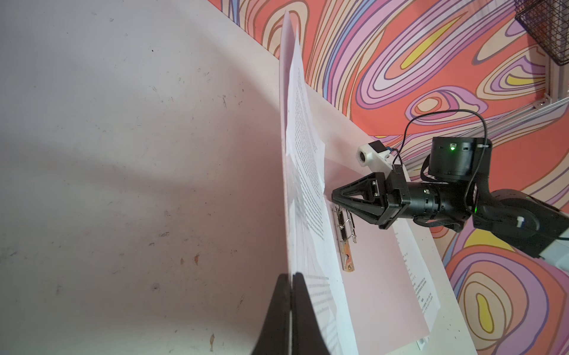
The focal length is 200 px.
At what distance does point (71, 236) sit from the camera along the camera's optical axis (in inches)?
5.39

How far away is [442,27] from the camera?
0.46 metres

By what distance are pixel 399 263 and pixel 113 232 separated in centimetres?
50.6

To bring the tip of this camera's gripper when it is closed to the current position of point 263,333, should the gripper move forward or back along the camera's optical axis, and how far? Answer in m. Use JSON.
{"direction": "back", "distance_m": 0.032}

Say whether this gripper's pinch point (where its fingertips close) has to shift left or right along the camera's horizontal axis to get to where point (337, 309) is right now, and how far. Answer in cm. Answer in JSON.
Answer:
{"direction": "right", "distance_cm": 6.4}

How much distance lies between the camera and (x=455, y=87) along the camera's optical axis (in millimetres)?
592

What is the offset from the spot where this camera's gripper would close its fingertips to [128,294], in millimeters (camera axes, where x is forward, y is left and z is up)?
(50, 113, -31)

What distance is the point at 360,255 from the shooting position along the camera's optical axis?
0.36 metres

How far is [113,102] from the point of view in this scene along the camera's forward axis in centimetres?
18.8

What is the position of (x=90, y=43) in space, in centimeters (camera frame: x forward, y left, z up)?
(19.6, 19.3, 12.1)

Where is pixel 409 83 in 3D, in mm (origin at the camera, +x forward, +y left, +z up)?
(575, -357, 246)

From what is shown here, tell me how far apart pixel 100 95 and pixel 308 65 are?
0.44 m

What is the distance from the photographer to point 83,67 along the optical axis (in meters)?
0.18

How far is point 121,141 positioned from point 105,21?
141 millimetres

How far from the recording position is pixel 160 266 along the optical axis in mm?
163

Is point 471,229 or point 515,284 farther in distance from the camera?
point 471,229

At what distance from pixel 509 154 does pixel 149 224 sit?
995 millimetres

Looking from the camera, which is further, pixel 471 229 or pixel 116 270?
pixel 471 229

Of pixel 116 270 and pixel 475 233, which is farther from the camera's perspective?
pixel 475 233

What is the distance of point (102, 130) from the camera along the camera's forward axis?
0.17 meters

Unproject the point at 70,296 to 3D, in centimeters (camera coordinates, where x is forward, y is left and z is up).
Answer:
(12.6, 13.7, -7.3)

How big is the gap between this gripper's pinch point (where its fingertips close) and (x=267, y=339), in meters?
0.04

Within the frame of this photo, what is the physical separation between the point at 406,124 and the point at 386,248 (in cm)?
46.7

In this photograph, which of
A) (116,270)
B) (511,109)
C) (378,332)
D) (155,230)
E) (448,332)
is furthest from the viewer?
(511,109)

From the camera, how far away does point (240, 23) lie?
0.43 m

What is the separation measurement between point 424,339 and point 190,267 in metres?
0.47

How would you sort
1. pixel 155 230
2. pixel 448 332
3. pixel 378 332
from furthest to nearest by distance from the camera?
pixel 448 332 > pixel 378 332 > pixel 155 230
